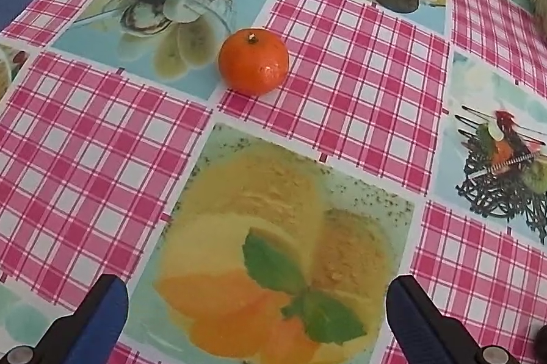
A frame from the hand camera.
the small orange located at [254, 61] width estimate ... 36 mm
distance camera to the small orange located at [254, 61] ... 179 mm
